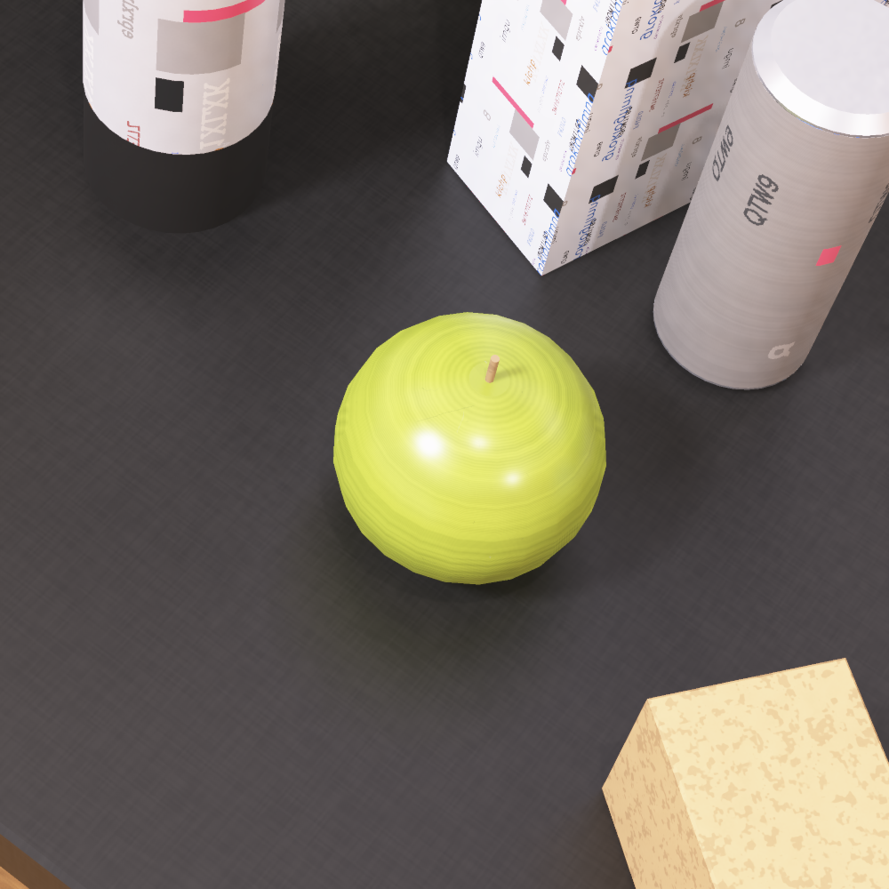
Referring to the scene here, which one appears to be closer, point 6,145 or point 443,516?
point 443,516

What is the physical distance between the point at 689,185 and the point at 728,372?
0.075 metres

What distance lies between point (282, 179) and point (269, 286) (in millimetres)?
44

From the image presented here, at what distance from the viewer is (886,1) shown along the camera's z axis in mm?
706

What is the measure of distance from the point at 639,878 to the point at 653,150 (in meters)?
0.232

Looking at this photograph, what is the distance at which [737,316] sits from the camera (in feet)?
2.176

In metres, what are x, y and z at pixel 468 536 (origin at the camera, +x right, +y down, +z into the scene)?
(0.007, 0.025, 0.598)

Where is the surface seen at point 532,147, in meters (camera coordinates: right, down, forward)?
(0.027, -0.093, 0.680)

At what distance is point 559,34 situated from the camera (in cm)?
63.8

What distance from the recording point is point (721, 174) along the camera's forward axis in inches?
24.86

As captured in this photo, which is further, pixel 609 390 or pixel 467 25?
pixel 467 25

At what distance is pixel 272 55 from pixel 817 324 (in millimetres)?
188

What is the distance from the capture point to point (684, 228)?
0.668 metres

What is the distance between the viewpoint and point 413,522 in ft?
1.968

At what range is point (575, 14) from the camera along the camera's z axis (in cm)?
62.6

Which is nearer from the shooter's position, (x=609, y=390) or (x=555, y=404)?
(x=555, y=404)

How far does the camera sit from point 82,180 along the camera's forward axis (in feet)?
2.320
